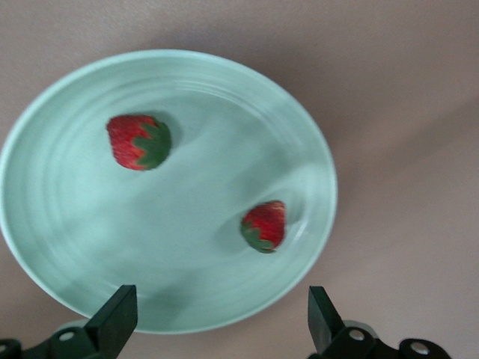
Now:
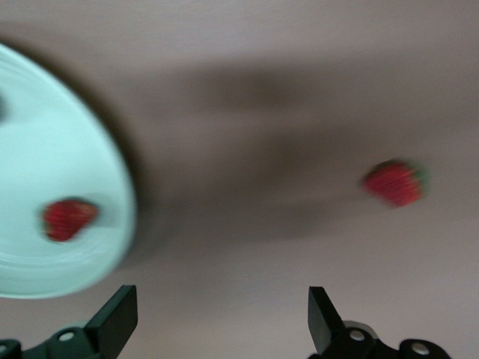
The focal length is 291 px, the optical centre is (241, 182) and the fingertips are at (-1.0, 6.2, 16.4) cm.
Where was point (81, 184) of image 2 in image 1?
[259, 189]
